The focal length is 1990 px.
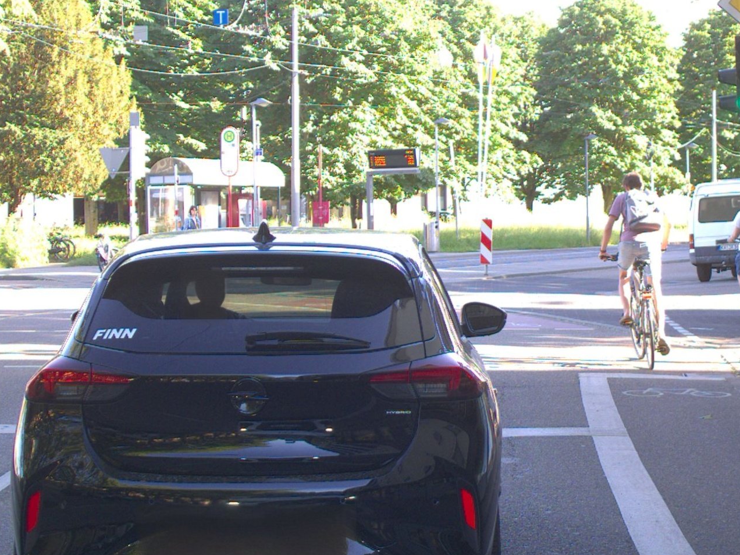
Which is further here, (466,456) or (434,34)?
(434,34)

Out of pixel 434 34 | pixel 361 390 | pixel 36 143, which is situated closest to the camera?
pixel 361 390

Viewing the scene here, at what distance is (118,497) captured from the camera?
21.6 feet

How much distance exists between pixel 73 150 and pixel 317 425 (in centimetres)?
5724

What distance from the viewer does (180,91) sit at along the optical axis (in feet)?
256

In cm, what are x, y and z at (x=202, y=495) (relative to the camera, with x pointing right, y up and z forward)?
(-54, -70, 644)

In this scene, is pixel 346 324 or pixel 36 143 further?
pixel 36 143

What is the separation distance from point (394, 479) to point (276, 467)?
0.39 metres

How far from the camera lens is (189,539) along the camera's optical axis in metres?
6.43

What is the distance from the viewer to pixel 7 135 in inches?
2134

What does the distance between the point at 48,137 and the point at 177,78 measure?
14.7 meters

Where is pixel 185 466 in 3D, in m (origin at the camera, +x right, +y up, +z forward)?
(-0.58, -0.60, 6.35)

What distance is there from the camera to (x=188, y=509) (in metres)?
6.41

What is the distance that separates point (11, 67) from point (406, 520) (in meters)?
55.9

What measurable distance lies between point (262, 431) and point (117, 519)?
601mm

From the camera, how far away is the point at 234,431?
254 inches

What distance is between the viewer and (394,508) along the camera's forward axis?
6.46m

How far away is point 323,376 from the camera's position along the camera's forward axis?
655 cm

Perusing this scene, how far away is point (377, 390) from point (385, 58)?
68767 millimetres

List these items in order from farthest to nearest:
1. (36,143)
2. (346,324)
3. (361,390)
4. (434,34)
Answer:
(434,34) > (36,143) > (346,324) > (361,390)

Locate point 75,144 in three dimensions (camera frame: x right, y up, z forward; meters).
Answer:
(-9.56, 4.30, 64.84)

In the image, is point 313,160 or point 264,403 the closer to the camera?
point 264,403

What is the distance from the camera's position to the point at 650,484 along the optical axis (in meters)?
11.2
